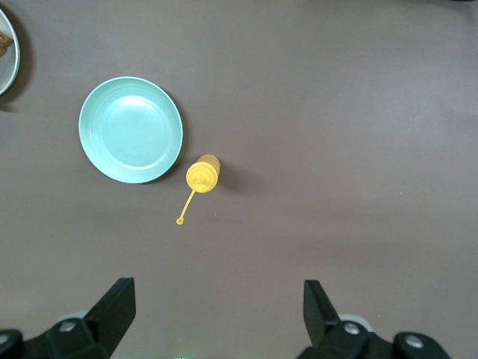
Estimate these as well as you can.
Hit the plate near (130, 126) sideways toward the farthest side edge of the frame. Which way is that, right or left?
right

If I poke the plate near (130, 126) on its left side, will it slide toward the centre of the photo?
yes

